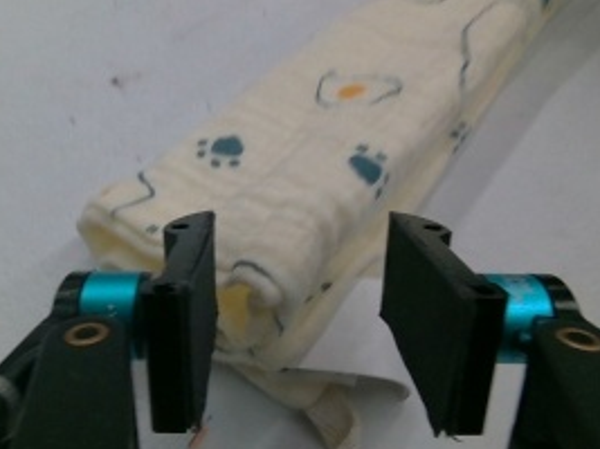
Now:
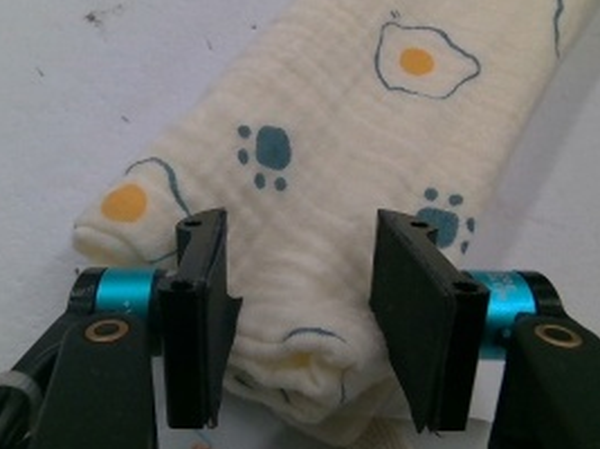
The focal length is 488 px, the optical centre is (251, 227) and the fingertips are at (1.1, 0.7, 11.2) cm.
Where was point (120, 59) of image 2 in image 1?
[136, 113]
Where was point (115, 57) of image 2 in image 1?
[133, 111]
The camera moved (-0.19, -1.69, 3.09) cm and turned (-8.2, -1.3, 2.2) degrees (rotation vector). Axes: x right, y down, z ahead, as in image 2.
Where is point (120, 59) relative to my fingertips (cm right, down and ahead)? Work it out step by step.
Same point in image 1: (136, 113)
Lens distortion: small
Corrected for the turn = (136, 113) rotated by (8.2, 1.3, -2.2) degrees = (137, 42)
Disparity in x = 137 - 120 = 17 px
Pixels from centre = 137 - 251 = -114 px
Depth = (focal length × move right - pixels from centre × move ahead) / disparity = (488 × (-0.19) - (-114) × 3.09) / 17 = (-92.72 - (-352.26)) / 17 = 259.54 / 17 = 15.3 cm
Right of the camera = (x - centre x) × depth / focal length = (120 - 251) × 15.3 / 488 = -4.1 cm
Down from the camera = (y - centre y) × depth / focal length = (59 - 227) × 15.3 / 488 = -5.3 cm
Offset = (right, down, depth) - fingertips = (-4.1, -5.3, 15.3) - (1.1, 0.7, 11.2) = (-5.2, -6.0, 4.1) cm
If I closed now, would that point be between the fingertips? no
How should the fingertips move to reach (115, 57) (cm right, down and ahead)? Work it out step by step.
Same point in image 1: (133, 111)
Lens distortion: small
Corrected for the turn = (133, 111) rotated by (8.2, 1.3, -2.2) degrees = (134, 40)
Disparity in x = 134 - 115 = 19 px
Pixels from centre = 134 - 251 = -117 px
Depth = (focal length × move right - pixels from centre × move ahead) / disparity = (488 × (-0.19) - (-117) × 3.09) / 19 = (-92.72 - (-361.53)) / 19 = 268.81 / 19 = 14.1 cm
Right of the camera = (x - centre x) × depth / focal length = (115 - 251) × 14.1 / 488 = -3.9 cm
Down from the camera = (y - centre y) × depth / focal length = (57 - 227) × 14.1 / 488 = -4.9 cm
Offset = (right, down, depth) - fingertips = (-3.9, -4.9, 14.1) - (1.1, 0.7, 11.2) = (-5.0, -5.6, 2.9) cm
If I closed now, would that point be between the fingertips? no
